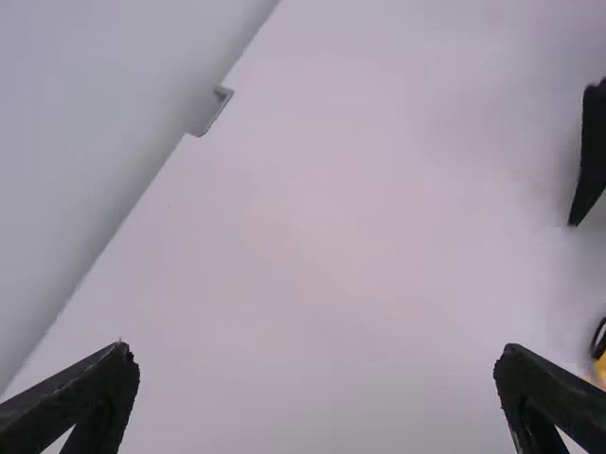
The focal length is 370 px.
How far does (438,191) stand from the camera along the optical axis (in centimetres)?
26.9

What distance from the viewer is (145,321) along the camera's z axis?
0.335 meters

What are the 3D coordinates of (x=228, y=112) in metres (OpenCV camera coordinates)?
(-0.090, -0.129, 0.402)

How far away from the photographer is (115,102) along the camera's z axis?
0.377 m

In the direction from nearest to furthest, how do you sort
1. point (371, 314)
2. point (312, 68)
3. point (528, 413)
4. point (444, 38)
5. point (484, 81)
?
1. point (528, 413)
2. point (371, 314)
3. point (484, 81)
4. point (444, 38)
5. point (312, 68)

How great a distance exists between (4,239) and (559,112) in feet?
1.595

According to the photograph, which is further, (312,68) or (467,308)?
(312,68)

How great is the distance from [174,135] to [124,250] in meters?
0.148

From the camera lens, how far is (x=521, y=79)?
0.276 metres

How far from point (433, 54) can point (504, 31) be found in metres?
0.056

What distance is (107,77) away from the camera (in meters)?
0.362

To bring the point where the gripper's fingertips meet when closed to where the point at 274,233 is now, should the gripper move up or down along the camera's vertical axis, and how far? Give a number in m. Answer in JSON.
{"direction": "up", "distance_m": 0.032}

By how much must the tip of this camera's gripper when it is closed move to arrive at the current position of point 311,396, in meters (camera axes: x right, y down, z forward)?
(-0.001, 0.078, 0.155)

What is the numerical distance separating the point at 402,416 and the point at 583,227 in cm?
15.9

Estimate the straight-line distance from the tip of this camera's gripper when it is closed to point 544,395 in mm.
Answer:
51

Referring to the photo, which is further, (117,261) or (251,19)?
(251,19)

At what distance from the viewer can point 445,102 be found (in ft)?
0.968

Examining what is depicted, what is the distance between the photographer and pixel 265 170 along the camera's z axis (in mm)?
346

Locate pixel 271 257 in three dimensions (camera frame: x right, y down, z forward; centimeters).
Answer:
(-3.3, 2.2, 30.6)

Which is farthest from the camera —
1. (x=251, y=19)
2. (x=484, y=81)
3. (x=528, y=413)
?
(x=251, y=19)

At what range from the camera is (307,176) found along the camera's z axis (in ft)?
1.061

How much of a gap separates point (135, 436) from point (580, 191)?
0.356m

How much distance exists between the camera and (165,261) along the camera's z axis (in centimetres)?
35.4

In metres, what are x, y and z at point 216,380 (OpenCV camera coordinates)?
(-0.073, 0.115, 0.283)

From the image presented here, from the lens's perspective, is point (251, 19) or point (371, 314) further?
point (251, 19)

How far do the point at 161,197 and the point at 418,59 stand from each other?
0.289 metres

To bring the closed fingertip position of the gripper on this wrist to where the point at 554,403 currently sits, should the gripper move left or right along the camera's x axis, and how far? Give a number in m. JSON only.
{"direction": "right", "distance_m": 0.047}
